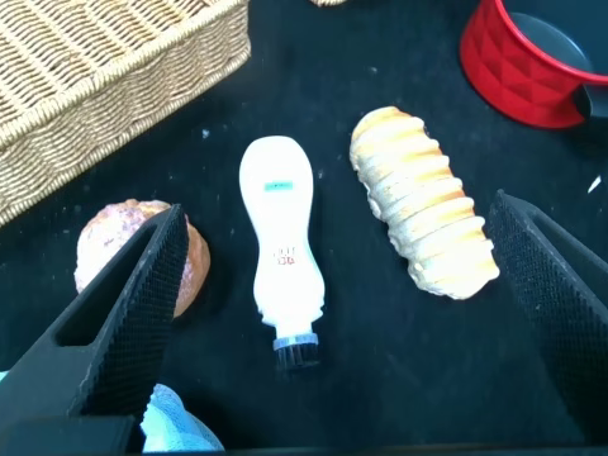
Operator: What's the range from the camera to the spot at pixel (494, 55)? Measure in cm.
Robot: 32.0
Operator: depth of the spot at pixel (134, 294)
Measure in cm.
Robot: 8.9
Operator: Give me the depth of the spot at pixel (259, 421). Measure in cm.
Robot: 23.9
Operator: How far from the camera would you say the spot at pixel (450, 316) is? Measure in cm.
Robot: 27.7
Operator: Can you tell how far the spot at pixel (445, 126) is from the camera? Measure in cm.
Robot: 33.9
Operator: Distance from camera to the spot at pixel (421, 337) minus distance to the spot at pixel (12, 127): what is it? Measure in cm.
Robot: 5.0
